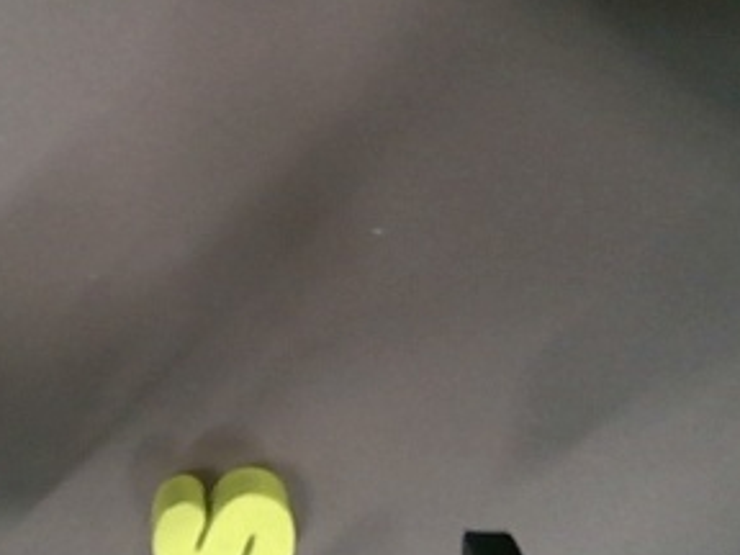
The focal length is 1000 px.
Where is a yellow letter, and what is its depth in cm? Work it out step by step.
Location: (199, 546)
Endpoints: (151, 532), (293, 526)
Apparent span = √((293 - 151)² + (532 - 526)²) = 142 px
Real span ≈ 2.4 cm
Depth = focal length · real span / apparent span = 1000 · 2.4 / 142 = 16.9 cm
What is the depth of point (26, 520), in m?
0.17
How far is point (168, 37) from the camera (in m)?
0.15
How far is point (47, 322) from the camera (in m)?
0.16
